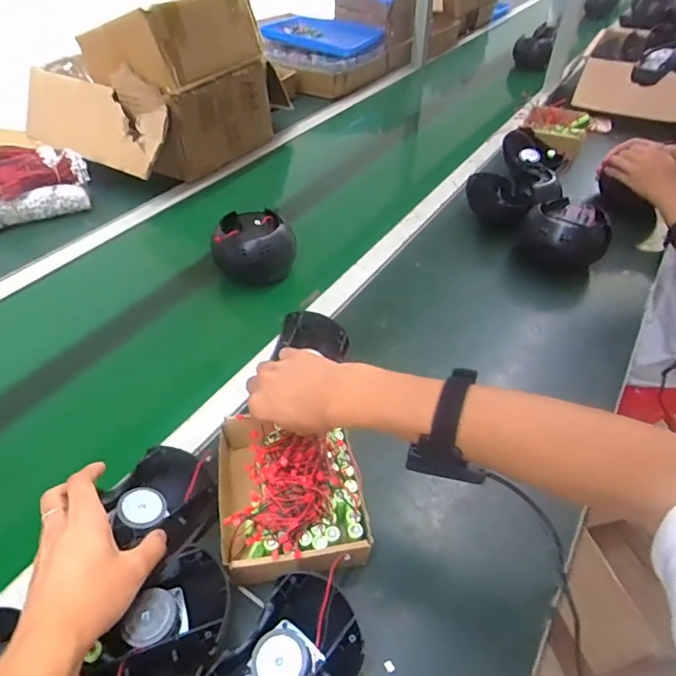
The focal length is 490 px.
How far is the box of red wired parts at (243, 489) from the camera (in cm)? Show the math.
Endpoints: (246, 415), (246, 586)
Real span ≈ 17.4 cm
Span in pixels = 586 − 415 = 171 px
Depth = focal length × real span / span in pixels = 490 × 17.4 / 171 = 49.9 cm
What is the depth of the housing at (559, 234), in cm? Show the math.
Endpoints: (518, 234), (611, 234)
Real span ≈ 15.9 cm
Span in pixels = 611 − 518 = 93 px
Depth = focal length × real span / span in pixels = 490 × 15.9 / 93 = 83.8 cm
